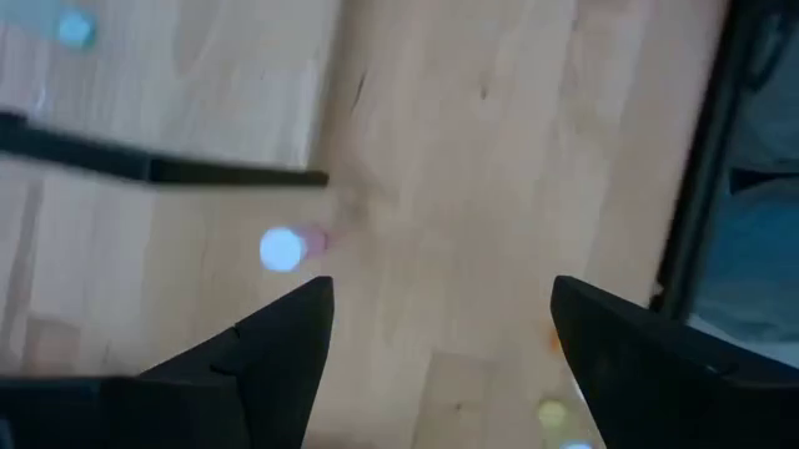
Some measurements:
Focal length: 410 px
If the small bottle at (63, 26) were pushed sideways until it fit snugly against the white cap at (284, 248), which way would it travel in the photo, right or left?

Right.

If paper is unrolled rightward across the image from beyond both, which of the small bottle at (63, 26) or the white cap at (284, 248) vanishes under it second?

The white cap.

